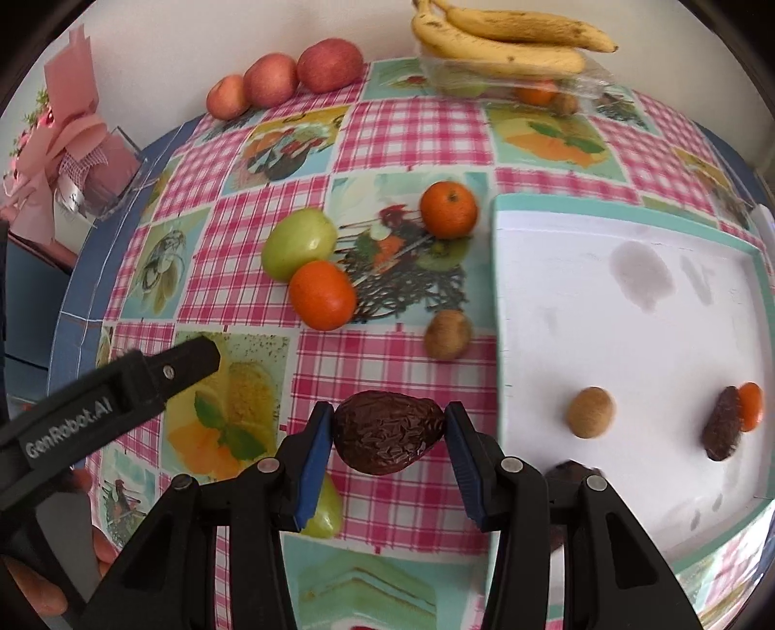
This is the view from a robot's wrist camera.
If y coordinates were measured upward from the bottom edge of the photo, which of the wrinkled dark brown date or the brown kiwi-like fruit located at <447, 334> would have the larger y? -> the brown kiwi-like fruit
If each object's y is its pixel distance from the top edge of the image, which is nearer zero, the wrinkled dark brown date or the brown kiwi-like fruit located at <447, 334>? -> the brown kiwi-like fruit
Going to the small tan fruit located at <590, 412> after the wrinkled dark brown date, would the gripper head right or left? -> right
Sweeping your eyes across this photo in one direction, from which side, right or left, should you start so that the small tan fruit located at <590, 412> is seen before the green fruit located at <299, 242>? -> right
